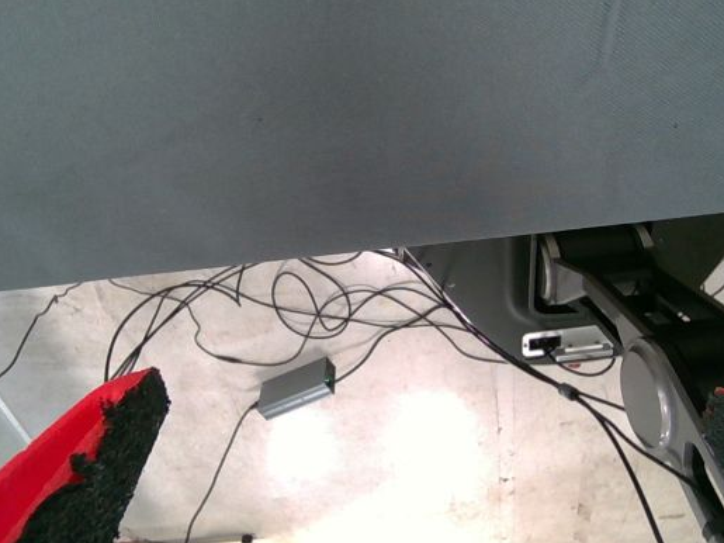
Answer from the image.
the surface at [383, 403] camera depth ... 1634 millimetres.
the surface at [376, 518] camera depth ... 1983 millimetres.
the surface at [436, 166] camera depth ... 215 millimetres.
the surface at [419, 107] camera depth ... 202 millimetres.
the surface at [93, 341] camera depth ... 1542 millimetres.
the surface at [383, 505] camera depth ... 1936 millimetres.
